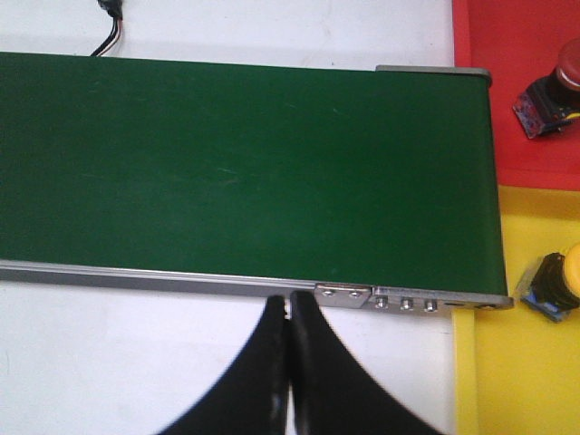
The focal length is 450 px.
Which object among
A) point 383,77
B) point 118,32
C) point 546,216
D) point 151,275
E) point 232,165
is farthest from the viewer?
point 118,32

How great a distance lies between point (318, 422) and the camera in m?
0.064

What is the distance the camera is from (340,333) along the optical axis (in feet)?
1.042

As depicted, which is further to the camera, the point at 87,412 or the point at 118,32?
the point at 118,32

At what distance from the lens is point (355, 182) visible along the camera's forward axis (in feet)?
0.929

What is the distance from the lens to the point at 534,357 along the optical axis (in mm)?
305

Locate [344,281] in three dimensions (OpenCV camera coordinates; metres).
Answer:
(0.034, 0.043, 0.261)

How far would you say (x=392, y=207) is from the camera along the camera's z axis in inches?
10.91

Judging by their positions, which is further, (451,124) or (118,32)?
(118,32)

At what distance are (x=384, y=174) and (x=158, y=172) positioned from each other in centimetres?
14.6

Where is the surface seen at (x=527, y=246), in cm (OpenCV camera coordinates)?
(17.9, 3.0, 33.5)

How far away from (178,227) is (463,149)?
0.618ft

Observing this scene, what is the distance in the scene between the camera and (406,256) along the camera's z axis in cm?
26.6

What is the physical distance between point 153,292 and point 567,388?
291 mm

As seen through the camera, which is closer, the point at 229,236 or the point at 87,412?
the point at 229,236

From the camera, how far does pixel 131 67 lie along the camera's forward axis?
0.316 m

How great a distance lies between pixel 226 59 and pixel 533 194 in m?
0.273

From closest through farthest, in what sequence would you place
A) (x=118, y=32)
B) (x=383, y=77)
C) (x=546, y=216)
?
1. (x=383, y=77)
2. (x=546, y=216)
3. (x=118, y=32)

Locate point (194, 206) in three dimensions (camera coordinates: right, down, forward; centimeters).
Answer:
(-5.8, -0.1, 28.0)

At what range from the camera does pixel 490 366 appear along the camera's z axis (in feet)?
0.996

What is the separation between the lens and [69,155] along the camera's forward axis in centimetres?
29.4

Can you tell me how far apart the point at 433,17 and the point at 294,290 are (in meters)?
0.294

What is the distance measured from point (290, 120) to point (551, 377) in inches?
9.62
